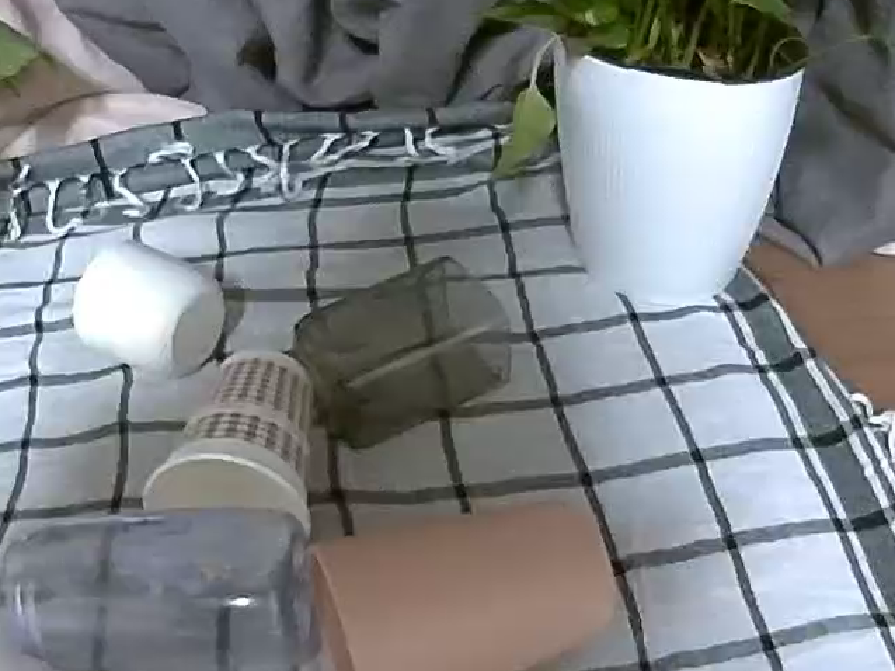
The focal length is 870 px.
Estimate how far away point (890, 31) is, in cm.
38.2
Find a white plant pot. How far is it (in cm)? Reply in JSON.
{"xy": [672, 163], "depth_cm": 41.1}
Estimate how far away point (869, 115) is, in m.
0.44
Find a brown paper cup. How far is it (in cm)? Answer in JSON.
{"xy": [429, 612], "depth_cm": 29.8}
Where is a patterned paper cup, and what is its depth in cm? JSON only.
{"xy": [243, 454], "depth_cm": 35.0}
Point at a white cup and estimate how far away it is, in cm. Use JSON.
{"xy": [149, 309], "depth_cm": 44.5}
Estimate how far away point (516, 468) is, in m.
0.42
